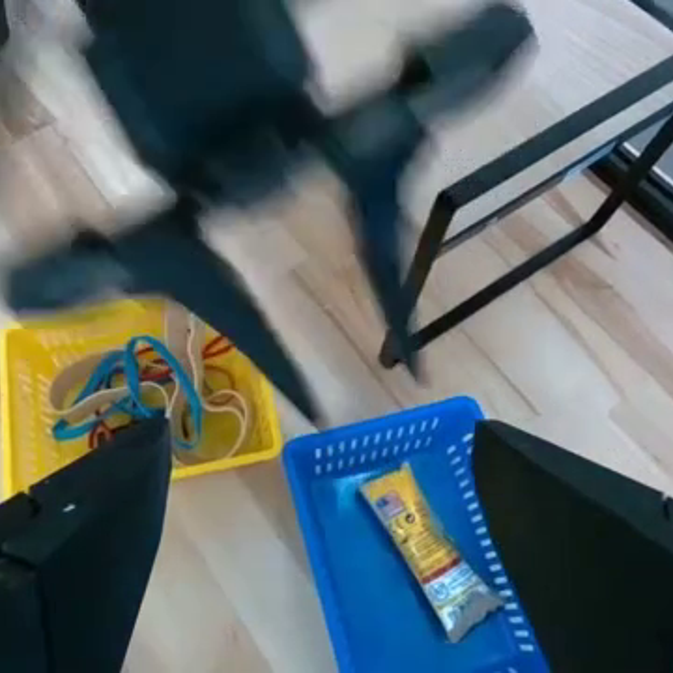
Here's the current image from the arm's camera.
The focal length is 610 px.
### Check the distance from my fingertips to the blue tray at (384, 627). Give it in m. Leave out the unit.
0.277

### Based on the wrist camera, what up or down move of the end effector aligns it with the packet at (462, 599) in m?
0.190 down

### The packet at (462, 599) right of the gripper?
yes

### What advance is still needed to bring the fingertips level with the packet at (462, 599) in m? Leave out the unit.
0.160

### What lateral offset do the fingertips have to make up to be aligned with the yellow tray at (43, 344) in m?
0.152 to the left

### How far ahead of the fingertips, along the approach axis, is the yellow tray at (43, 344) in m? Leave out the unit.
0.262

